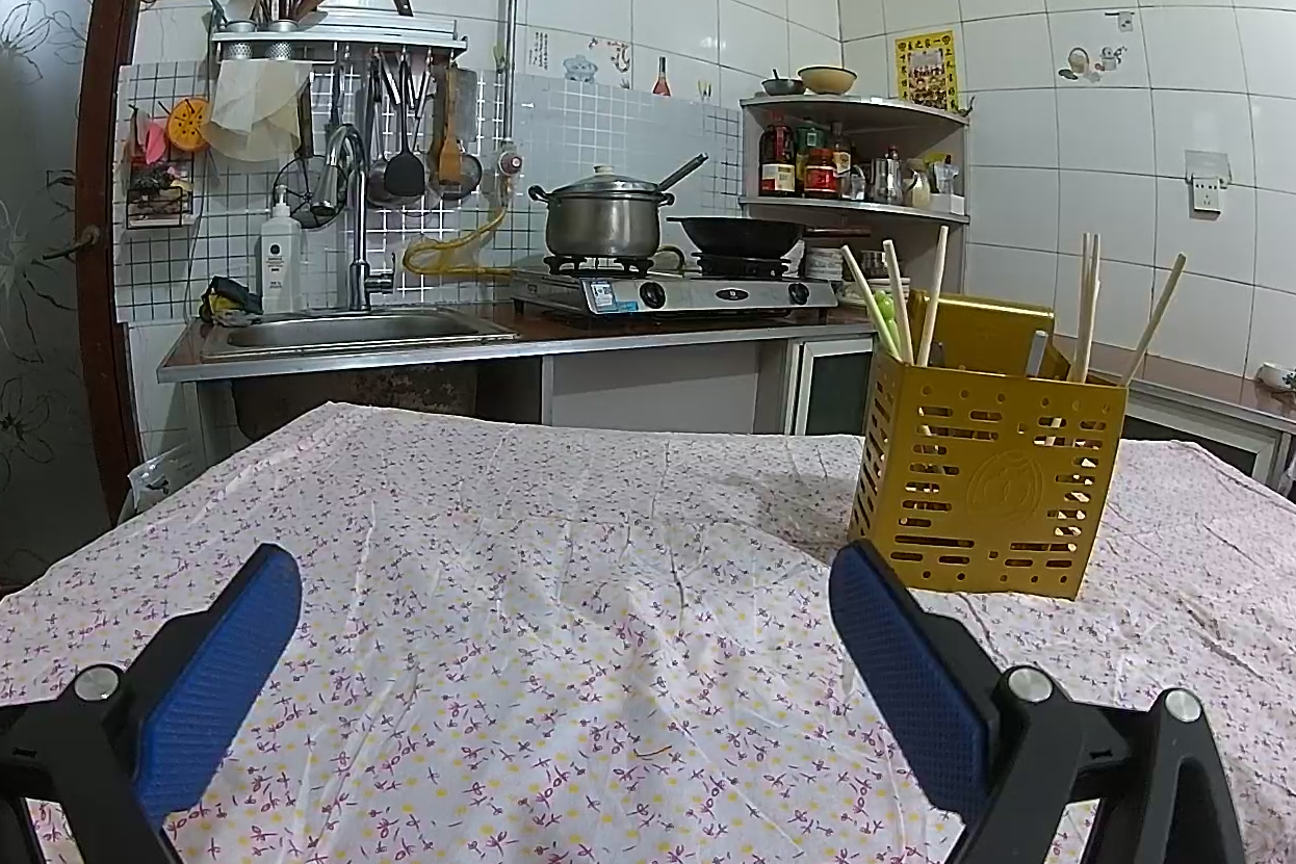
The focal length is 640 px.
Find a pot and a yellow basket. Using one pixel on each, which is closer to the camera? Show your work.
Pot: pixel (599, 216), depth ≈ 129.2 cm
Yellow basket: pixel (986, 475), depth ≈ 29.4 cm
Depths: 29.4 < 129.2
Closer: yellow basket
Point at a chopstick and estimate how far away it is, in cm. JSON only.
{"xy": [934, 324], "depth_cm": 35.8}
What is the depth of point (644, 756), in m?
0.21
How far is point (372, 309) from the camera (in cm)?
136.7
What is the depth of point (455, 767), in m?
0.20
